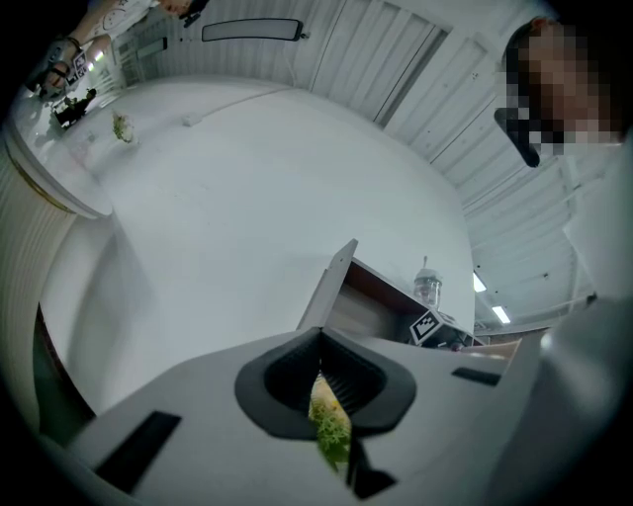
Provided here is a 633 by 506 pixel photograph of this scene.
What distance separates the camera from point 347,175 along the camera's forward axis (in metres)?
0.631

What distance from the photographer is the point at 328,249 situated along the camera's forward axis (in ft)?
1.517

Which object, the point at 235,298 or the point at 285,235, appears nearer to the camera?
the point at 235,298

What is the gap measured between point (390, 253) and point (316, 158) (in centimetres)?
52.4

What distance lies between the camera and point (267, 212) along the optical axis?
445mm

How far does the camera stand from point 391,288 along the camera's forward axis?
0.339 metres

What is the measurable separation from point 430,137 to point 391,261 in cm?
149.1

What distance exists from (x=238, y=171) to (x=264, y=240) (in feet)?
1.000

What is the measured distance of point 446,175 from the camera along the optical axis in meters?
1.198

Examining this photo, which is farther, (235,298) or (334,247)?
(334,247)

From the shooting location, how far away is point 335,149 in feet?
2.271

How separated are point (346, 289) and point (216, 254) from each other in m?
0.381

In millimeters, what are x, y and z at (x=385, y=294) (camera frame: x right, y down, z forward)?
(184, 109, 376)

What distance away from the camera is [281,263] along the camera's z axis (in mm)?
404

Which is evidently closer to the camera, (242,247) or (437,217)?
(242,247)

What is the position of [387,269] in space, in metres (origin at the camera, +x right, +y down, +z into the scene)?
(0.251, 0.055, 0.505)

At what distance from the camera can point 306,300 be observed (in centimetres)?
38.8

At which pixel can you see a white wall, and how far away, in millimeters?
(246, 188), 456 millimeters
